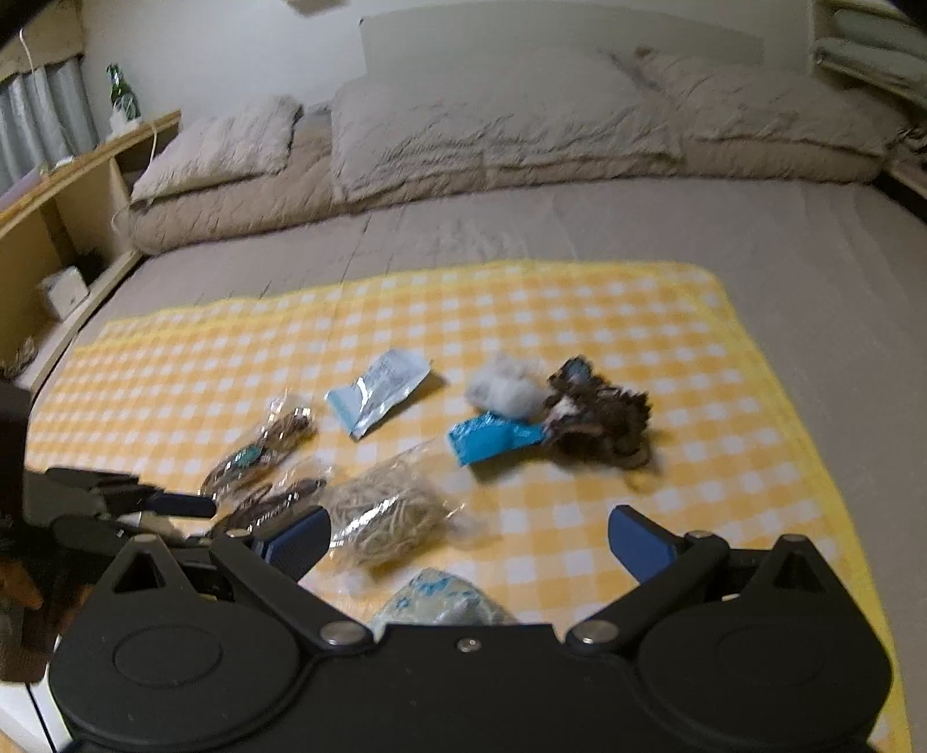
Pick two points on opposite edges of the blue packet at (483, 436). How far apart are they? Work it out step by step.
Real size: about 5.9 cm
Opposite edges: (451, 446), (526, 424)
Size in the image = sqrt((526 - 451)^2 + (446 - 424)^2) = 78 px
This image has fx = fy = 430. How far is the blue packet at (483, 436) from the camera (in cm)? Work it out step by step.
Depth = focal length * real size / size in the image = 430 * 5.9 / 78 = 32.5 cm
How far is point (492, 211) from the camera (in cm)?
63.9
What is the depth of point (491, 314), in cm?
44.7
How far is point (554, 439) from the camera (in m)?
0.29
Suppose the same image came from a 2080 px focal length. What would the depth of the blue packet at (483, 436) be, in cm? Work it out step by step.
Depth = focal length * real size / size in the image = 2080 * 5.9 / 78 = 157.3 cm
